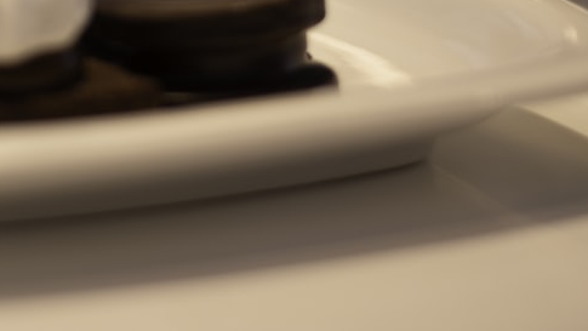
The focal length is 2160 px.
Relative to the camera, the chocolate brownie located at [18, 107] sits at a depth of 0.329 m.
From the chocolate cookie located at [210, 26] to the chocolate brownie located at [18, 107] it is 0.038 m.
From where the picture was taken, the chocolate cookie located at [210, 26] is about 0.348 m away.
